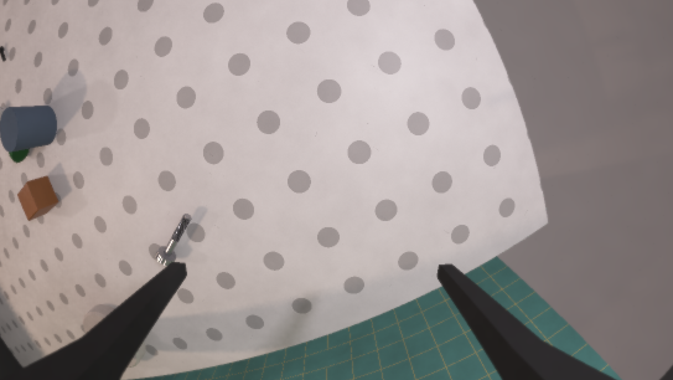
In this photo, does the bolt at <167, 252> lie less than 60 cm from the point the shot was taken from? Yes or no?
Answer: Yes
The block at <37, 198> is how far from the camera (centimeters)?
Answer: 20.3 cm
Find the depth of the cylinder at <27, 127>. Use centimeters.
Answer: 17.1 cm
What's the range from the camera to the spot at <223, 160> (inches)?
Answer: 9.1 in
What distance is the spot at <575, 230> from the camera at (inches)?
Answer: 37.4 in
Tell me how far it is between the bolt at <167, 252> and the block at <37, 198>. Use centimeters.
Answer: 17.3 cm
